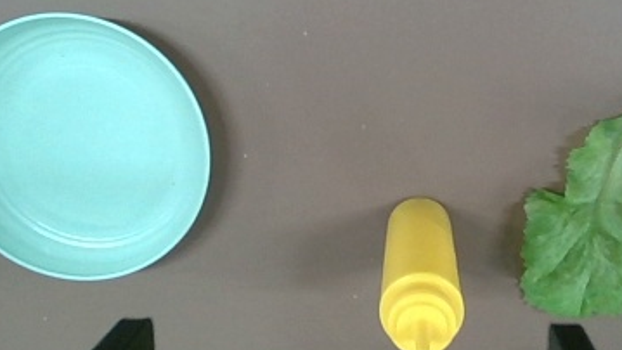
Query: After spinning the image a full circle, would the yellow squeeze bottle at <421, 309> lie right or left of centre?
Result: Right
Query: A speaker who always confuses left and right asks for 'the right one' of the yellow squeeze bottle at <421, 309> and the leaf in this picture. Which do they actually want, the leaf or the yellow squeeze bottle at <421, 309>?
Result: The yellow squeeze bottle
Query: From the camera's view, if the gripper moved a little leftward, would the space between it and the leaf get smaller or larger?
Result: Larger
